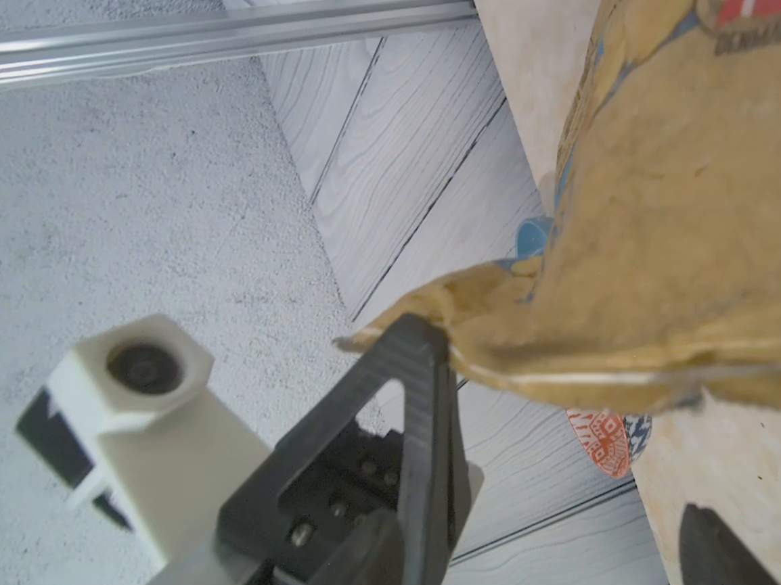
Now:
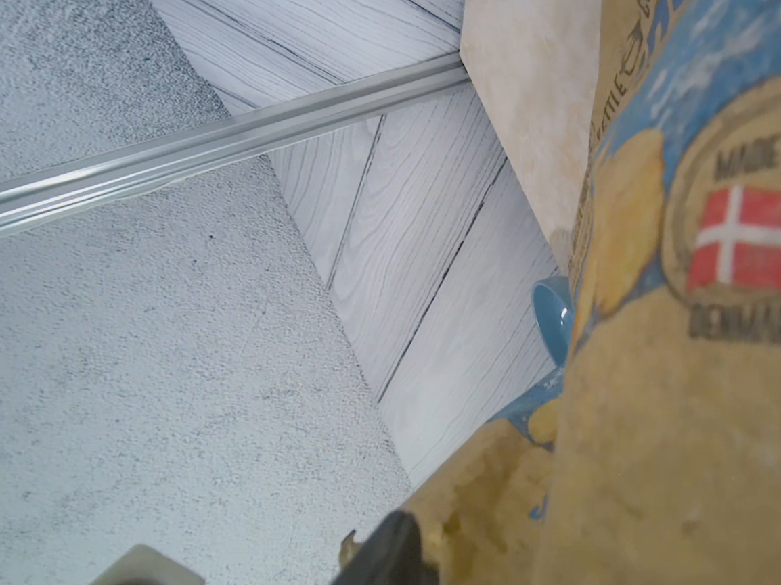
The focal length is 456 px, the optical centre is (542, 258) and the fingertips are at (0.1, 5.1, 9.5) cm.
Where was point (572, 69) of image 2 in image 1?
[586, 3]
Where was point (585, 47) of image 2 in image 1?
out of view
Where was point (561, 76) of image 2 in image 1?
[574, 11]
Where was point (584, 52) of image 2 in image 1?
out of view
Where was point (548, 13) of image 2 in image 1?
out of view
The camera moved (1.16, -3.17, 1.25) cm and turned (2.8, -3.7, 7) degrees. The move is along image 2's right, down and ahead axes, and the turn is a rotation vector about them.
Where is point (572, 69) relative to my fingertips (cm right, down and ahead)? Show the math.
Match in image 1: (586, 3)
Lens distortion: small, but non-square pixels can throw off triangulation
Depth ≈ 28.9 cm
Right of the camera ≈ 1.9 cm
Down from the camera ≈ -11.2 cm
Offset = (right, down, depth) − fingertips = (1.9, -11.2, 28.9) − (0.1, 5.1, 9.5) = (1.8, -16.3, 19.4) cm
If I closed now, would that point be between the fingertips? no
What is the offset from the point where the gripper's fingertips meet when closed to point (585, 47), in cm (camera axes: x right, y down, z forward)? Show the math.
Match in image 1: out of view, so can't triangulate
Depth ≈ 26.7 cm
Right of the camera ≈ 2.5 cm
Down from the camera ≈ -11.6 cm
Offset = (right, down, depth) − fingertips = (2.5, -11.6, 26.7) − (0.1, 5.1, 9.5) = (2.4, -16.7, 17.2) cm
If I closed now, would that point be between the fingertips? no
